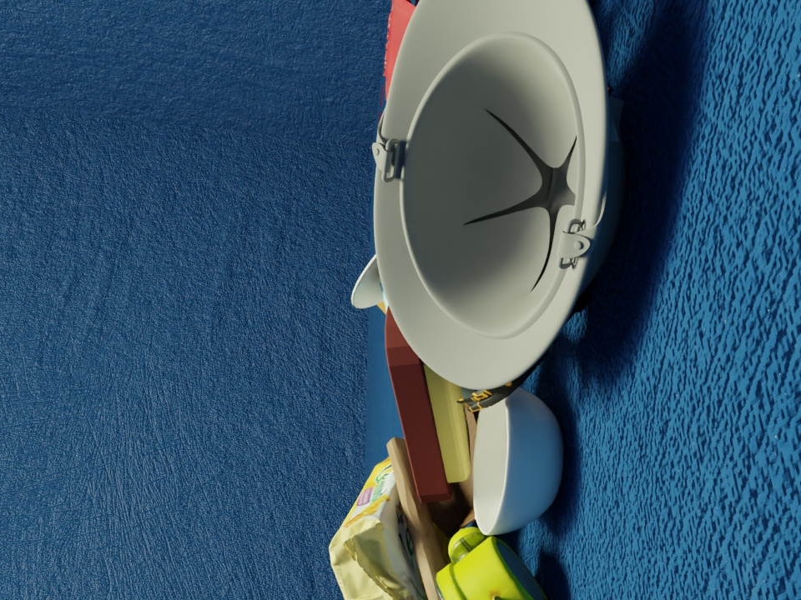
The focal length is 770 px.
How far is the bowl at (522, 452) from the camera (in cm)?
58.1
